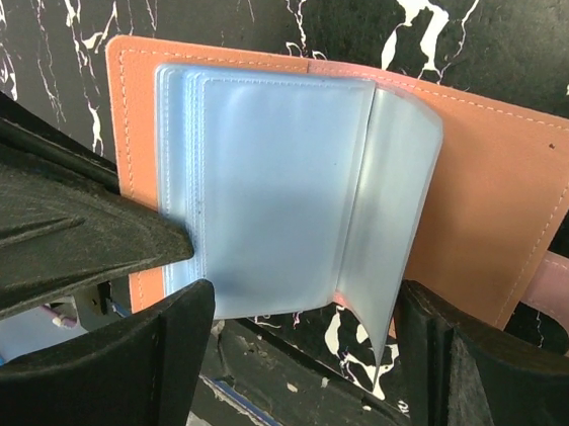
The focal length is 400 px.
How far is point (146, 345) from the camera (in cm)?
9.4
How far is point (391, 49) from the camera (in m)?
0.138
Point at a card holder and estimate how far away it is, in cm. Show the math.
Location: (294, 176)
Edge pixels: (158, 178), (418, 218)
Span in the image = sqrt((418 - 158)^2 + (218 - 178)^2) = 263 px
Physical span: about 8.2 cm
Depth = focal length * physical span / span in the image = 400 * 8.2 / 263 = 12.5 cm
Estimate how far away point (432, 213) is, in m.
0.138
